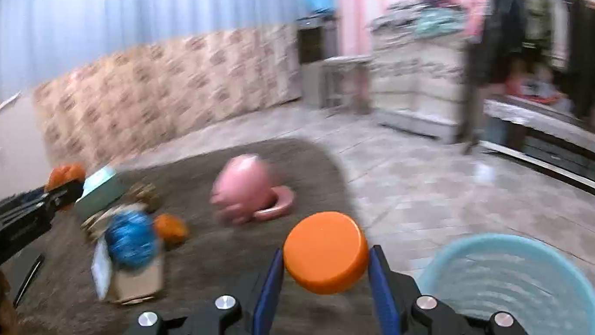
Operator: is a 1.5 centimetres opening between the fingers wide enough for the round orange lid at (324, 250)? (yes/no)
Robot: no
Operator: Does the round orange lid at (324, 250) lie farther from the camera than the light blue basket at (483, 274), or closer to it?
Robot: closer
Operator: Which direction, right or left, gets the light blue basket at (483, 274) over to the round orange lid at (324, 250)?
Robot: left
